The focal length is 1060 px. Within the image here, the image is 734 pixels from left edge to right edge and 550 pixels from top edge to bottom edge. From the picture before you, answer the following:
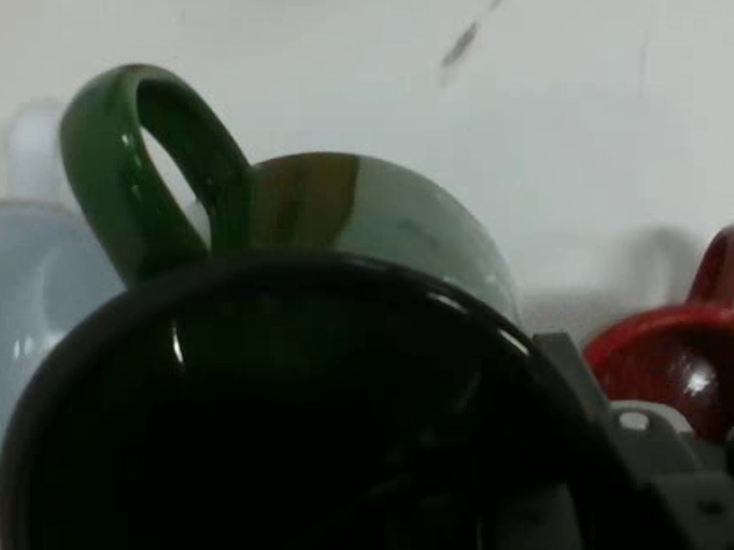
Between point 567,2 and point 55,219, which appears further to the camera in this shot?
point 567,2

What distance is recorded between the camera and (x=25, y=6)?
0.446 meters

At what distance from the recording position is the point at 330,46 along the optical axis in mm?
437

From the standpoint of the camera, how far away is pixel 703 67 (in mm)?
425

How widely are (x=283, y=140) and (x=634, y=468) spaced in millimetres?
319

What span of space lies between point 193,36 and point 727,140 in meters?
0.219

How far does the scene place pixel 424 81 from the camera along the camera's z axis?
1.425 feet

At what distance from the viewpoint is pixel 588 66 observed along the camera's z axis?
1.408 ft

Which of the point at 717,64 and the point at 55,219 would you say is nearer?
the point at 55,219

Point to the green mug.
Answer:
[304, 376]

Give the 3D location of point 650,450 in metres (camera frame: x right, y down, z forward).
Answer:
(0.037, 0.023, 0.142)

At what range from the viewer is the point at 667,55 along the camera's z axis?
0.426 meters

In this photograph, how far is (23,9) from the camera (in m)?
0.446

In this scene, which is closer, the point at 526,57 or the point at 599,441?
the point at 599,441

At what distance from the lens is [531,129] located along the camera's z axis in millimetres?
431

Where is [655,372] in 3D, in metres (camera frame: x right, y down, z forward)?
(0.100, 0.034, 0.373)

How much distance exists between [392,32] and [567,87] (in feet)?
0.243

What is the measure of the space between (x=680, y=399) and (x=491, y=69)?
0.496 ft
